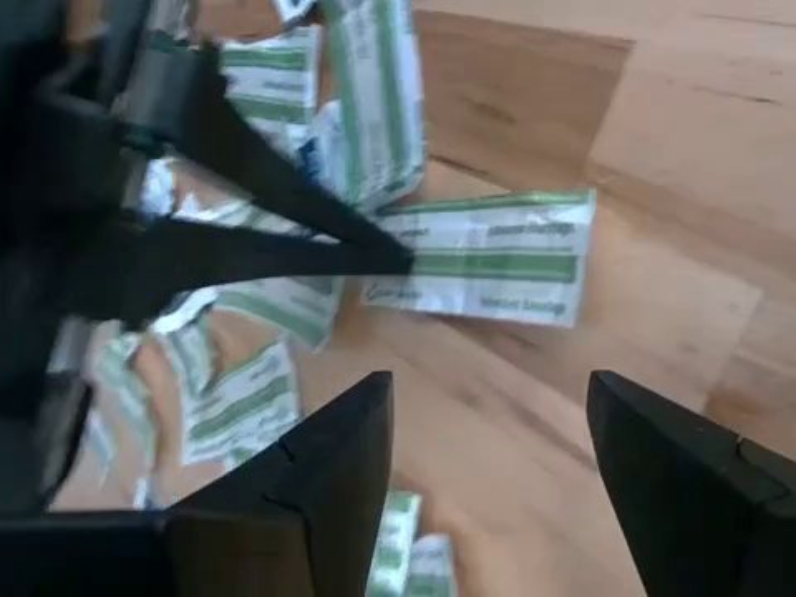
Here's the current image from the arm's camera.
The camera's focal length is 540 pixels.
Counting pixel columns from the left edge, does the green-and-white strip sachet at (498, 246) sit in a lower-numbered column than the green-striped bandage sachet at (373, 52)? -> no
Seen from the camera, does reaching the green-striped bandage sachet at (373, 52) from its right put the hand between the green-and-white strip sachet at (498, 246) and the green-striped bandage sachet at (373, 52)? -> yes
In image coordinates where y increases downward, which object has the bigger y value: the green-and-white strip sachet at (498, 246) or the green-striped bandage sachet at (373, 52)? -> the green-and-white strip sachet
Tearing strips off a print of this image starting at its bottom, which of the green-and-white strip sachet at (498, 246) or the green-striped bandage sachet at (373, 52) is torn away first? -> the green-and-white strip sachet
